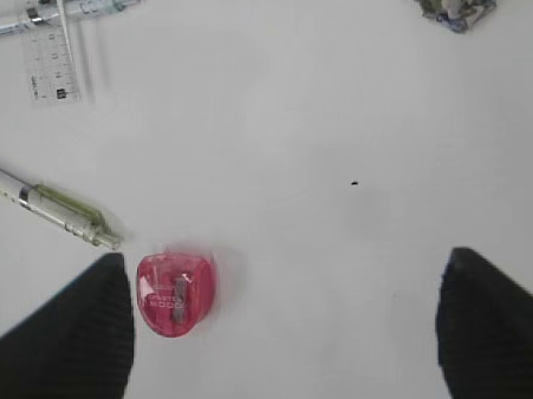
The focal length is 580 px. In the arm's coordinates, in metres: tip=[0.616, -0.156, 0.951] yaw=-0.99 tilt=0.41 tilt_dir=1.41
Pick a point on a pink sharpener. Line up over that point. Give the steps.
Pink sharpener: at (175, 293)
Spot straight below the gripper: (378, 149)
Offset right in the image ≈ -0.098 m
Offset up in the image ≈ -0.074 m
Image right, in the arm's axes = (cos(yaw), sin(yaw)) = (cos(-0.99), sin(-0.99)) = (0.549, -0.836)
Image up, in the arm's axes = (-sin(yaw), cos(yaw)) = (0.836, 0.549)
Move = offset right × image right + offset up × image up = -0.098 × (0.549, -0.836) + (-0.074) × (0.836, 0.549) = (-0.116, 0.041) m
Goal = tip + move = (0.616, -0.156) + (-0.116, 0.041) = (0.500, -0.115) m
Distance to move = √((-0.116)² + 0.041²) = 0.123 m
Lined up to begin with (within 0.02 m)? 0.123 ≥ 0.02, so no
